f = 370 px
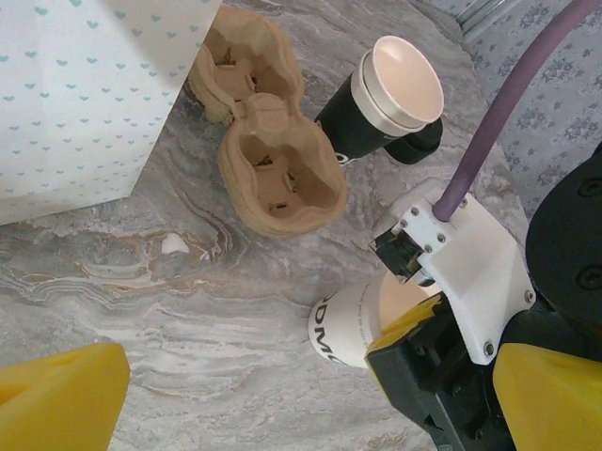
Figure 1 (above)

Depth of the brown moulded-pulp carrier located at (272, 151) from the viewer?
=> The camera is 33.9cm from the brown moulded-pulp carrier located at (272, 151).
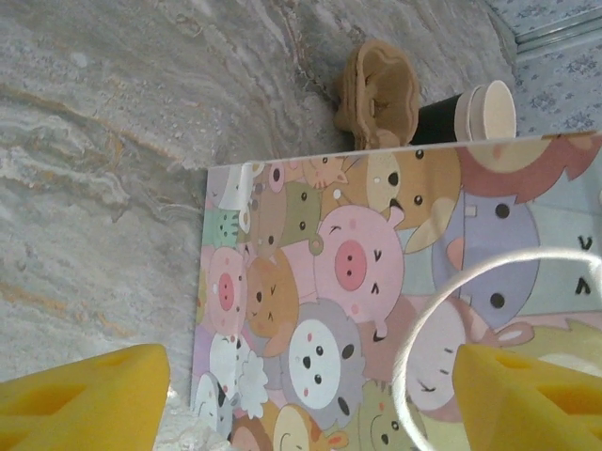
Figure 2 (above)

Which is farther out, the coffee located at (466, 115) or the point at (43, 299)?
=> Looks like the coffee located at (466, 115).
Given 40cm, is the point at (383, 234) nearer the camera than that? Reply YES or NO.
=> YES.
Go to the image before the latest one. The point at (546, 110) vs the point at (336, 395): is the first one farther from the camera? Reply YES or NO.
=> YES.
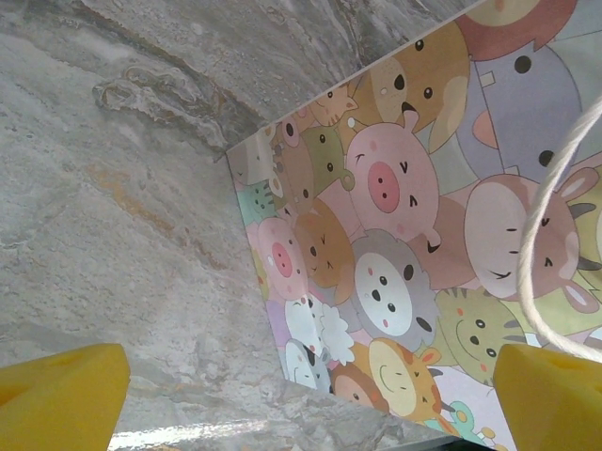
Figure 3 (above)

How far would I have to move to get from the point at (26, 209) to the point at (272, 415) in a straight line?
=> I'd say 24.5cm.
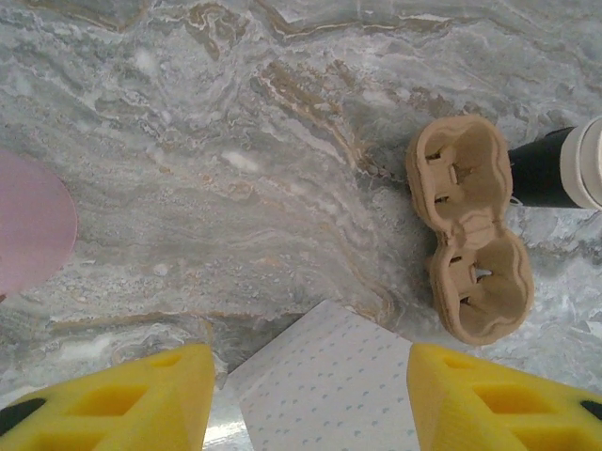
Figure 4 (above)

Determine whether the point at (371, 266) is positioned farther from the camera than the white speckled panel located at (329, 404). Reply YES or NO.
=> YES.
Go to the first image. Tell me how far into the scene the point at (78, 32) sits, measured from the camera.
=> 12.5cm, roughly.
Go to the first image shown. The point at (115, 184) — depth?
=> The depth is 25.5cm.
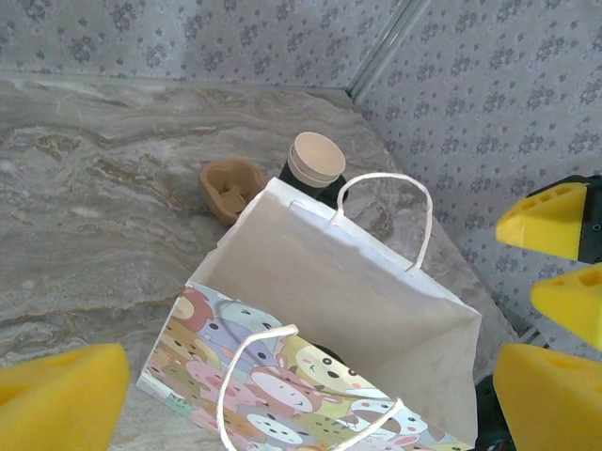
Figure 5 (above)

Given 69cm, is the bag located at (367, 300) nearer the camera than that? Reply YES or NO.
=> YES.
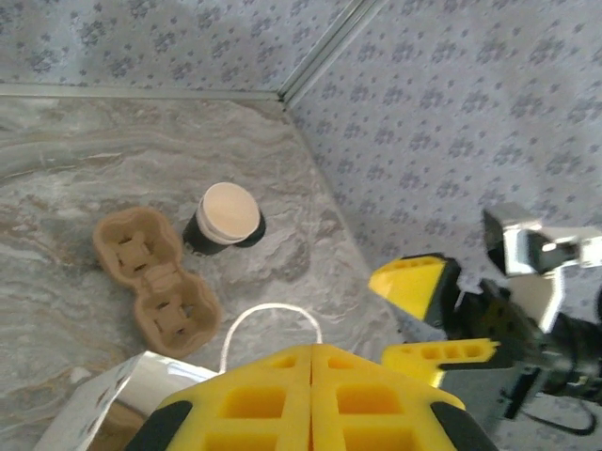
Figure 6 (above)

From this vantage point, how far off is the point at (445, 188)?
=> Roughly 75.7cm.
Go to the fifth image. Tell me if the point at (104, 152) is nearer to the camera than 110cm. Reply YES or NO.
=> YES.
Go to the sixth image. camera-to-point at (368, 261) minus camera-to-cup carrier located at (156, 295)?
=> The point at (368, 261) is 36.8cm farther back.
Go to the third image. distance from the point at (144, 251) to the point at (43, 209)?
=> I'd say 6.8cm.
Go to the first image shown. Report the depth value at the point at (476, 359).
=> Its depth is about 15.2cm.
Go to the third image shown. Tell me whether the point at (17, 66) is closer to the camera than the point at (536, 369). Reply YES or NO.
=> NO.
